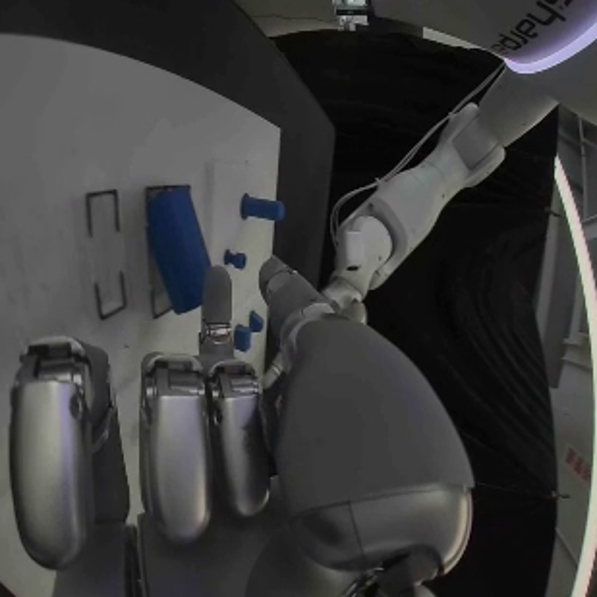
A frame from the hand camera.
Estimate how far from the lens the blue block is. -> around 142 millimetres
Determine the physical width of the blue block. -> around 33 millimetres
